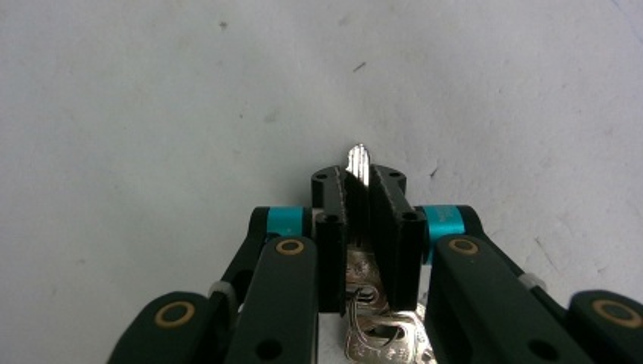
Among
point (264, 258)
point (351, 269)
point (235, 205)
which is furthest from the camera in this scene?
point (235, 205)

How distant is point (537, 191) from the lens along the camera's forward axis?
11.2cm

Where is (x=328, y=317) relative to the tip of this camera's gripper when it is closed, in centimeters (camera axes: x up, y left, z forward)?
(-4.0, 0.6, 0.1)

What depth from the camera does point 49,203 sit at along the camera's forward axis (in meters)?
0.108

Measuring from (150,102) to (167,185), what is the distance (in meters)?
0.027

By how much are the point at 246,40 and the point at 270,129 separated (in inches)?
1.14

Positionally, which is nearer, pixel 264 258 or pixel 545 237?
pixel 264 258

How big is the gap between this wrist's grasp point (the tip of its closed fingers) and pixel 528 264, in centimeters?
6.8

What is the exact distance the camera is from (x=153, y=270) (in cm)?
11.1

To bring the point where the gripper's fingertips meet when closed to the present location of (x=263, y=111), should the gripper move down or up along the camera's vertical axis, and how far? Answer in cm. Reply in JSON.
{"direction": "up", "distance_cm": 2.9}

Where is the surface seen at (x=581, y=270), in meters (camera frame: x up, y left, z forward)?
(-0.032, -0.092, 0.116)

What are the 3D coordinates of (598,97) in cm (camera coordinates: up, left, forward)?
(2.8, -9.2, 10.9)

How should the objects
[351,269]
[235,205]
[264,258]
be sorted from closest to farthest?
[264,258], [351,269], [235,205]

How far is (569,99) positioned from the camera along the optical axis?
10.9 centimetres

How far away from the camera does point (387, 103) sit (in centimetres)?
10.7

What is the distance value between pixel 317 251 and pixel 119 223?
0.243 ft

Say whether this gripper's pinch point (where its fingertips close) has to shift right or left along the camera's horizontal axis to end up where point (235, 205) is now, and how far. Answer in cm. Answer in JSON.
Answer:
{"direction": "left", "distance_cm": 3.7}

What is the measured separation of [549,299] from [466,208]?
26mm

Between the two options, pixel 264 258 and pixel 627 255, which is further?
pixel 627 255

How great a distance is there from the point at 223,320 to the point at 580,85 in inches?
5.04

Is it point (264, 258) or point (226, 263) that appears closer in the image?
point (264, 258)

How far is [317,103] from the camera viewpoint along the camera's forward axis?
0.350 ft

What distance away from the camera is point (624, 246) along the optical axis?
4.54 inches

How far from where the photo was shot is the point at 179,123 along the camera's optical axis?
4.17 inches

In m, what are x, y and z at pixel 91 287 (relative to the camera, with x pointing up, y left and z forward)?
(-0.036, 0.078, 0.111)

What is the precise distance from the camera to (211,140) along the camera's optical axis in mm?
107

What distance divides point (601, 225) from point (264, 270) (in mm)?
120
